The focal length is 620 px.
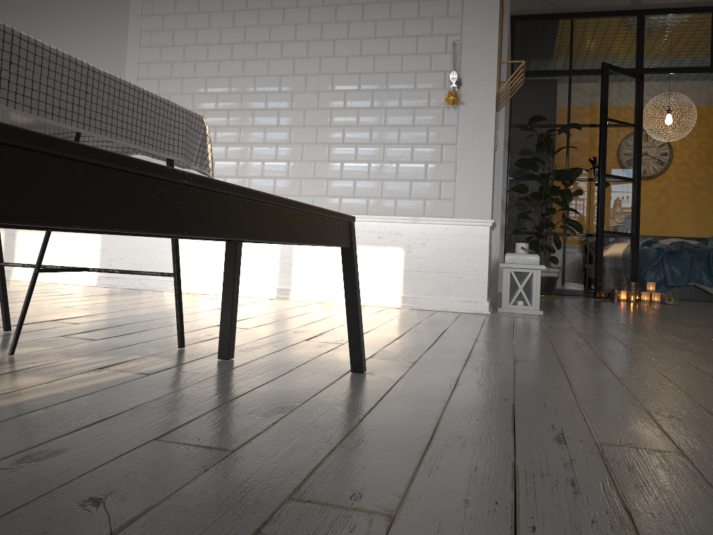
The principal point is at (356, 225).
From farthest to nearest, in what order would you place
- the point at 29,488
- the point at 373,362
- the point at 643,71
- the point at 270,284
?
the point at 643,71
the point at 270,284
the point at 373,362
the point at 29,488

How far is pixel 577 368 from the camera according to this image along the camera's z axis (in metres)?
2.09

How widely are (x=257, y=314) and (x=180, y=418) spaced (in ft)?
6.45

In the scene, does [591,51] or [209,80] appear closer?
[209,80]

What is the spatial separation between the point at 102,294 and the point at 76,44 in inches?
82.1

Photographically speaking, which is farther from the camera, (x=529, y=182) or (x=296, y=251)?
(x=529, y=182)

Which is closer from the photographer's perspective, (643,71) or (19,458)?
(19,458)

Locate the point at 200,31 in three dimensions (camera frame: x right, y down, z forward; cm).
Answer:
(-113, -141, 447)

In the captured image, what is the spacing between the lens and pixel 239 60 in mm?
4394

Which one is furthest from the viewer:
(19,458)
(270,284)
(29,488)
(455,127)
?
(270,284)

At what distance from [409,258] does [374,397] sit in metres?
2.56

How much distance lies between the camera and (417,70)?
4.07 meters

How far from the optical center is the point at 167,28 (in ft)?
14.9

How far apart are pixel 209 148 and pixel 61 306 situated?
163 centimetres

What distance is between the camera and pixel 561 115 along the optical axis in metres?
6.53

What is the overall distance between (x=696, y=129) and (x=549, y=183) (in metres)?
4.04

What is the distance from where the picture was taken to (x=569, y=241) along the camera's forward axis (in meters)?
6.44

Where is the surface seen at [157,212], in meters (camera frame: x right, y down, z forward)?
(-0.26, -0.02, 0.80)

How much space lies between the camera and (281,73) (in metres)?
4.31

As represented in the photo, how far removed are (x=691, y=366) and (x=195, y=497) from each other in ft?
6.48

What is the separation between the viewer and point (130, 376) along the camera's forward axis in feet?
5.31

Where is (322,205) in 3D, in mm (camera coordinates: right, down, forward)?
(-234, -132, 4179)

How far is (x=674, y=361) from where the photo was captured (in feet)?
7.59
